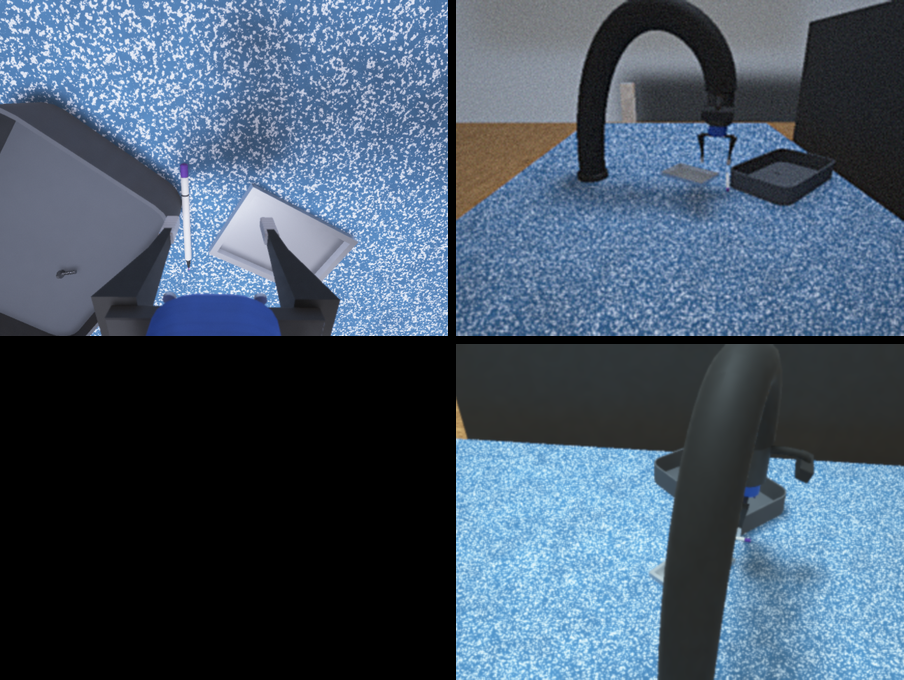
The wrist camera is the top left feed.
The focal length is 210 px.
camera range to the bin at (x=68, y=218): 9.2 inches.
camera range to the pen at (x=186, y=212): 9.0 inches.
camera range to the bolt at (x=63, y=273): 9.9 inches.
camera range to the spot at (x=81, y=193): 8.8 inches.
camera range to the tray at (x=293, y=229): 9.6 inches.
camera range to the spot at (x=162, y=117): 7.9 inches.
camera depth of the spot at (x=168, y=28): 6.9 inches.
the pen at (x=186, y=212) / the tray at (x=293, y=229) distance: 5.0 inches.
